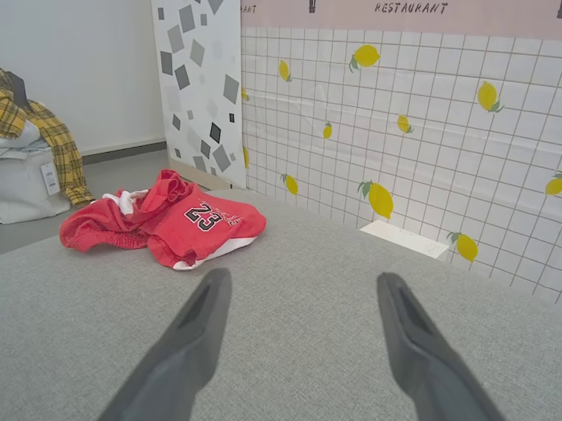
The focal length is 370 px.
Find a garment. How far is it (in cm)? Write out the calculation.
Location: (163, 218)
Endpoints: (91, 204), (258, 235)
Apparent size = sqrt((258 - 91)^2 + (235 - 204)^2) = 170 px
Real size ≈ 19.9 cm
Depth = focal length * real size / apparent size = 370 * 19.9 / 170 = 43.3 cm
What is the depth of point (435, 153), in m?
0.879
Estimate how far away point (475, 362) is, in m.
0.298
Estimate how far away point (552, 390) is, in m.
0.276
